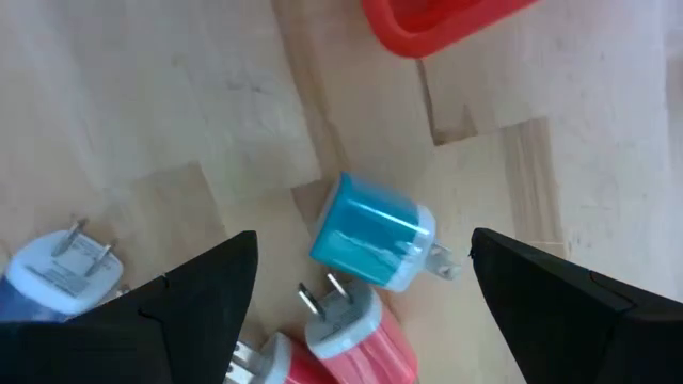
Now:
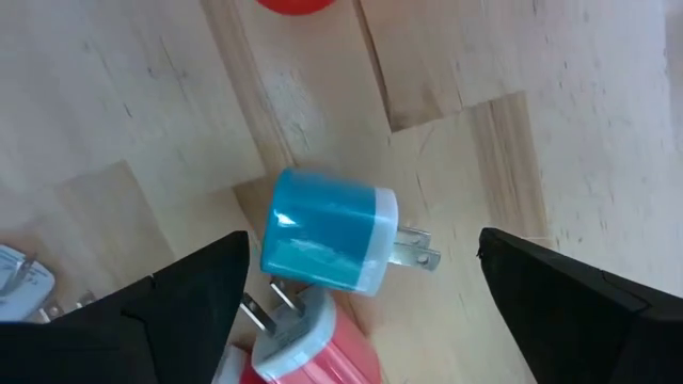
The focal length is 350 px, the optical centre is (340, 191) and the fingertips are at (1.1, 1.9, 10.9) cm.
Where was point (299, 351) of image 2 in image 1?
[353, 333]
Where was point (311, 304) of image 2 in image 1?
[358, 293]
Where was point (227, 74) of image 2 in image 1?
[296, 91]
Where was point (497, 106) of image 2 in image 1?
[524, 127]
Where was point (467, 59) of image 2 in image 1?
[503, 89]
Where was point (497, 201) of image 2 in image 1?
[520, 209]
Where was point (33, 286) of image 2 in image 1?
[107, 271]
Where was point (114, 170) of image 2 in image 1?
[186, 169]
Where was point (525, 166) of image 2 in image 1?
[545, 179]
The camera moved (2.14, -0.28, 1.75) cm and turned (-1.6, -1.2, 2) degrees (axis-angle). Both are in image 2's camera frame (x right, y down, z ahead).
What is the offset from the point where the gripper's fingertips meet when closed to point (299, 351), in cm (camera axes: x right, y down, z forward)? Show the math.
In image 1: (353, 333)
Lens distortion: small
Without the rotation = (353, 333) rotated by (1.6, 1.2, -2) degrees = (365, 321)
Shift in x = 365 - 299 = 66 px
Pixels from centre = 365 - 340 = 25 px
Depth = (focal length * move right - pixels from centre * move ahead) / shift = (350 * 2.14 - 25 * 1.75) / 66 = (749 - 43.75) / 66 = 705.25 / 66 = 10.7 cm
Right of the camera = (x - centre x) * depth / focal length = (299 - 340) * 10.7 / 350 = -1.3 cm
Down from the camera = (y - centre y) * depth / focal length = (351 - 191) * 10.7 / 350 = 4.9 cm
Offset = (right, down, depth) - fingertips = (-1.3, 4.9, 10.7) - (1.1, 1.9, 10.9) = (-2.4, 3.0, -0.2) cm
Would the fingertips close on that exact spot? no
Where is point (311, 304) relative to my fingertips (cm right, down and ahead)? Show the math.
In image 1: (358, 293)
Lens distortion: small
Without the rotation = (358, 293) rotated by (1.6, 1.2, -2) degrees = (369, 282)
Shift in x = 369 - 311 = 58 px
Pixels from centre = 369 - 340 = 29 px
Depth = (focal length * move right - pixels from centre * move ahead) / shift = (350 * 2.14 - 29 * 1.75) / 58 = (749 - 50.75) / 58 = 698.25 / 58 = 12.0 cm
Right of the camera = (x - centre x) * depth / focal length = (311 - 340) * 12.0 / 350 = -1.0 cm
Down from the camera = (y - centre y) * depth / focal length = (304 - 191) * 12.0 / 350 = 3.9 cm
Offset = (right, down, depth) - fingertips = (-1.0, 3.9, 12.0) - (1.1, 1.9, 10.9) = (-2.1, 2.0, 1.1) cm
Would the fingertips close on that exact spot? no
